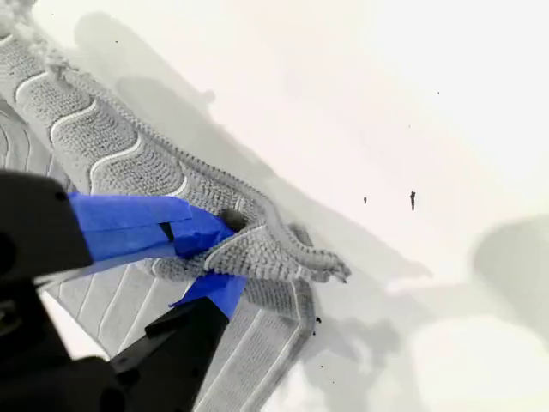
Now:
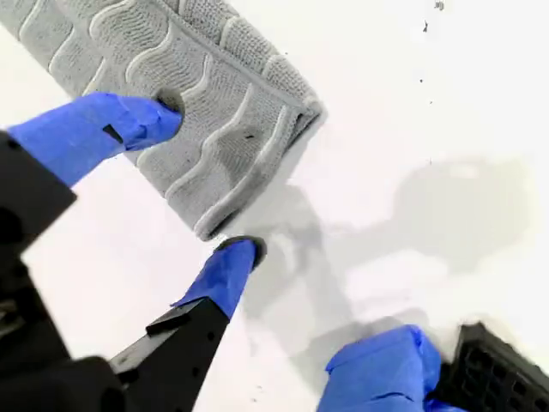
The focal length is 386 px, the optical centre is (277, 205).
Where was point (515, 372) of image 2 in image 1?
out of view
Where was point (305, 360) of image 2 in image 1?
out of view
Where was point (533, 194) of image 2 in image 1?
out of view
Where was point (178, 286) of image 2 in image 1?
out of view
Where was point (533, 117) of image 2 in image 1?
[395, 382]
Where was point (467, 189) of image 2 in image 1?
out of view
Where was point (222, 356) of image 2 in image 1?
out of view
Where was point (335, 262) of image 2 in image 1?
out of view
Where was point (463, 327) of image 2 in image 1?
out of view
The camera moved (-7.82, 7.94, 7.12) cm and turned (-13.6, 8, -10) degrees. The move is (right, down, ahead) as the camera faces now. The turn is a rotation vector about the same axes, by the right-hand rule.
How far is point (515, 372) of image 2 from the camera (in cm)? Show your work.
In image 1: out of view, so can't triangulate
Estimated depth ≈ 15.1 cm
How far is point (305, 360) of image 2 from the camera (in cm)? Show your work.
In image 1: out of view, so can't triangulate
Estimated depth ≈ 20.6 cm
